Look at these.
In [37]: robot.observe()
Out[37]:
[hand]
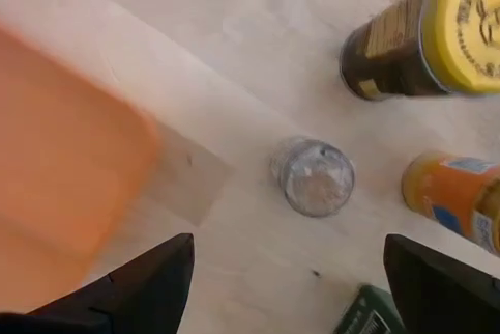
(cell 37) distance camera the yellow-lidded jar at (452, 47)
approx. 114 mm
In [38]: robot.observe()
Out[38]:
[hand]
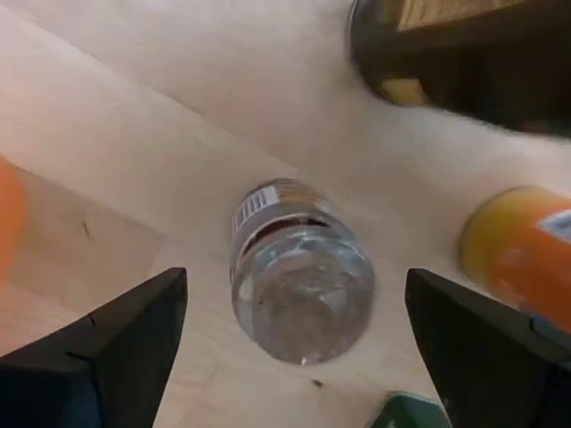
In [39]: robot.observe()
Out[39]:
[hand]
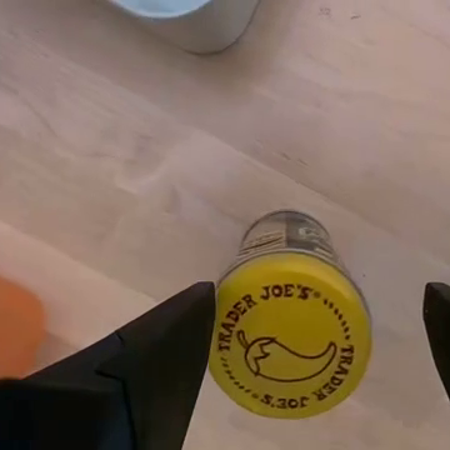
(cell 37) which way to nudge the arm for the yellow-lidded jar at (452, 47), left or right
right
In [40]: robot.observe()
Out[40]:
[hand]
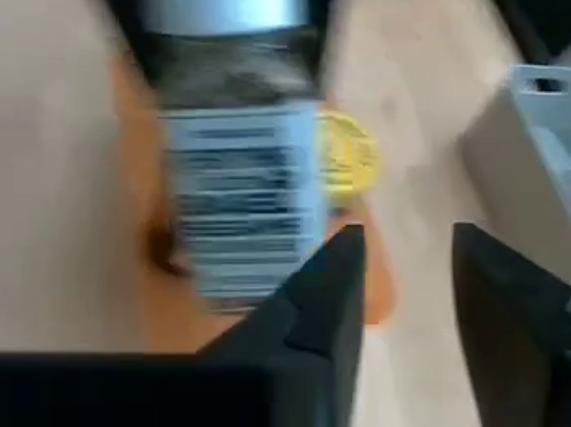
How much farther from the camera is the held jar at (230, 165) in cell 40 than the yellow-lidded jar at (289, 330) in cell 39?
37 mm
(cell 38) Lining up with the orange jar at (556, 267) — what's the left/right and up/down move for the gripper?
79 mm right / 0 mm up
